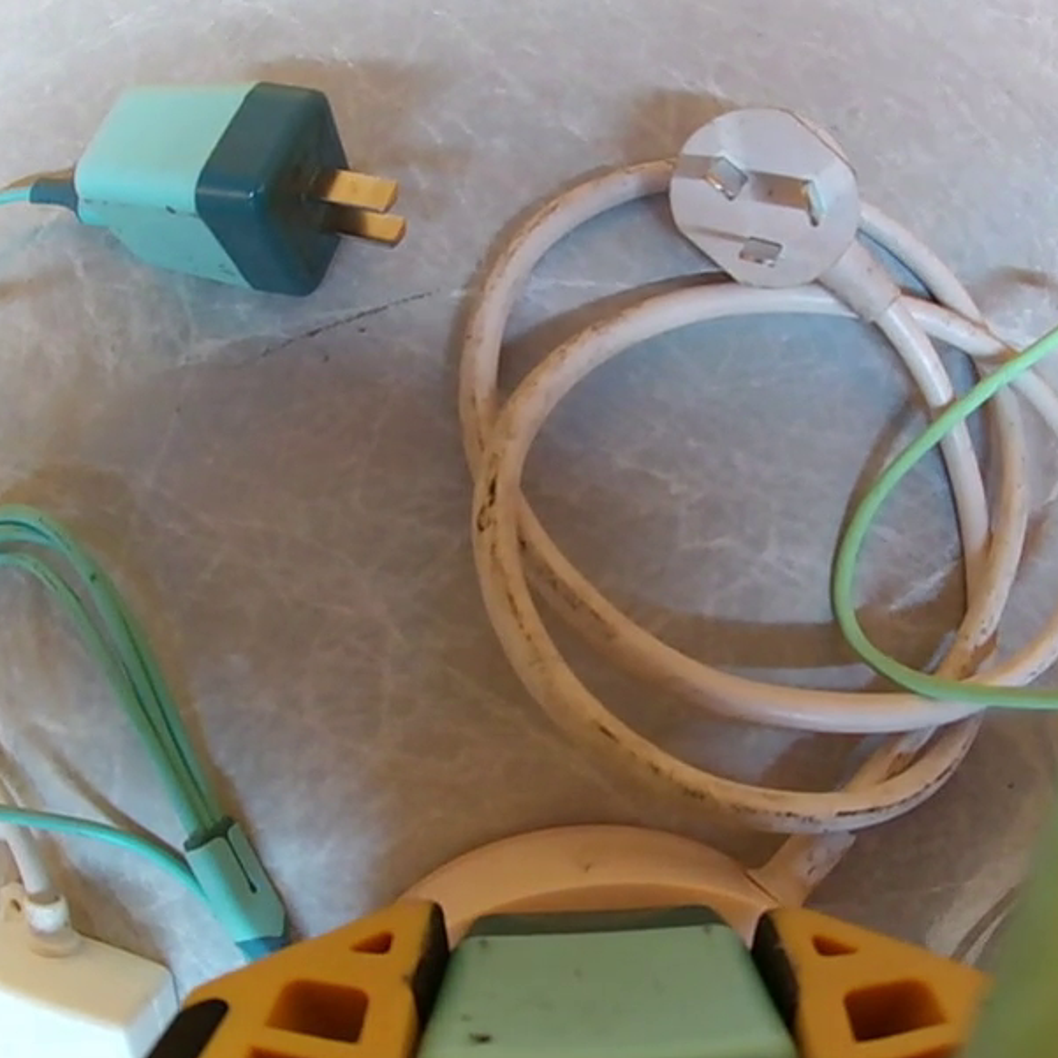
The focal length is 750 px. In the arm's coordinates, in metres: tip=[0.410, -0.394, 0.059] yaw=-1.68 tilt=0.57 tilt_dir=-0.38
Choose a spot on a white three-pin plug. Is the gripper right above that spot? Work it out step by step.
White three-pin plug: at (764, 192)
Going straight down, the gripper lands at: (612, 928)
Error right in the image ≈ 0.039 m
Error up in the image ≈ 0.128 m
Image right, in the arm's axes = (cos(yaw), sin(yaw)) = (cos(-1.68), sin(-1.68)) = (-0.109, -0.994)
Image up, in the arm's axes = (-sin(yaw), cos(yaw)) = (0.994, -0.109)
Move = error right · image right + error up · image up = 0.039 · (-0.109, -0.994) + 0.128 · (0.994, -0.109) = (0.123, -0.053) m
Goal = tip + move = (0.410, -0.394) + (0.123, -0.053) = (0.533, -0.447) m
Length of the move = √(0.123² + (-0.053)²) = 0.134 m
Lined up (within 0.02 m)? 0.134 ≥ 0.02, so no
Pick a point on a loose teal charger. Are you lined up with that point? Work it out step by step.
Loose teal charger: at (219, 183)
Going straight down, the gripper lands at: (612, 928)
Error right in the image ≈ -0.061 m
Error up in the image ≈ 0.106 m
Image right, in the arm's axes = (cos(yaw), sin(yaw)) = (cos(-1.68), sin(-1.68)) = (-0.109, -0.994)
Image up, in the arm's axes = (-sin(yaw), cos(yaw)) = (0.994, -0.109)
Move = error right · image right + error up · image up = -0.061 · (-0.109, -0.994) + 0.106 · (0.994, -0.109) = (0.112, 0.049) m
Goal = tip + move = (0.410, -0.394) + (0.112, 0.049) = (0.522, -0.345) m
Length of the move = √(0.112² + 0.049²) = 0.122 m
Lined up (within 0.02 m)? 0.122 ≥ 0.02, so no
